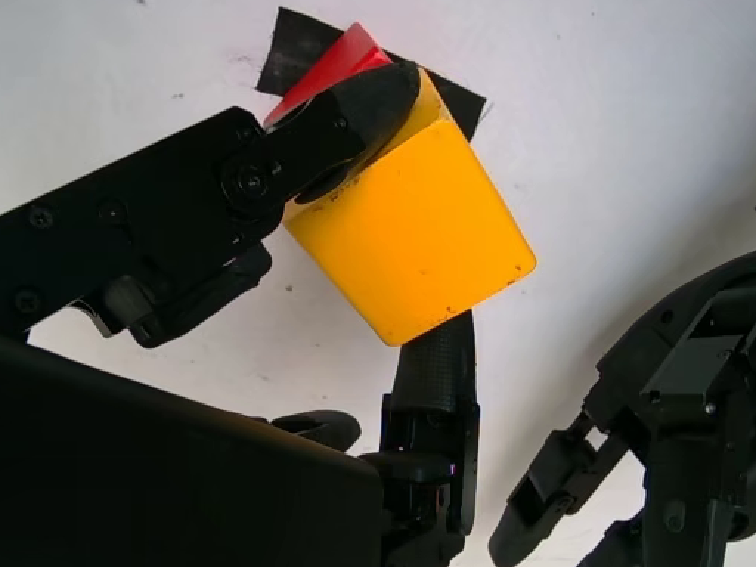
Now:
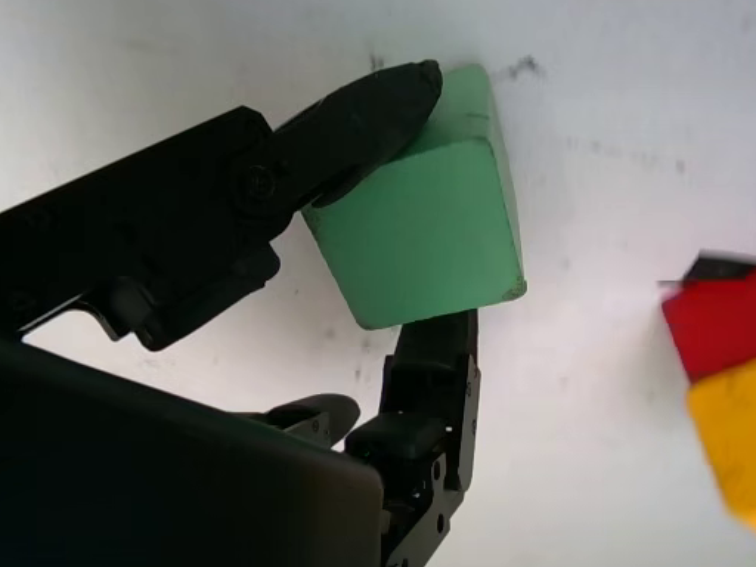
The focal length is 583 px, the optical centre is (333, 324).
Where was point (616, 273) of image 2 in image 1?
[204, 43]
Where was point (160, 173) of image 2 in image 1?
on the gripper
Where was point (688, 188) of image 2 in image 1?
out of view
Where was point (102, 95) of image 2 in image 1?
out of view
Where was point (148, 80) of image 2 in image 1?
out of view
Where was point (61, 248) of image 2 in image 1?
on the gripper
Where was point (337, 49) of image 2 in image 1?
out of view
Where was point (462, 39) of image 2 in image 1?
out of view
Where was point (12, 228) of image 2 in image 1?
on the gripper
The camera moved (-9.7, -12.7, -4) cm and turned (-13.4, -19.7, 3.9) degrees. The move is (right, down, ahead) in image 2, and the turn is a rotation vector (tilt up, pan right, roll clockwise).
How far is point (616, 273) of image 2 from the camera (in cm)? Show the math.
Match in image 1: (204, 43)
Lens distortion: small
Without the rotation = (204, 43) rotated by (13.4, 19.7, -3.9) degrees = (377, -137)
Parallax in y = -137 - 273 = -410 px
Pixels from centre = -137 - 324 = -461 px
Depth = (focal length * move down - pixels from centre * move ahead) / parallax = (583 * (-12.7) - (-461) * (-4)) / (-410) = (-7404.1 - 1844) / (-410) = -9248.1 / (-410) = 22.6 cm
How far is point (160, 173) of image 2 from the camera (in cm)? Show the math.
Match in image 1: it moves with the camera, so can't triangulate
Estimated depth ~ 8.3 cm
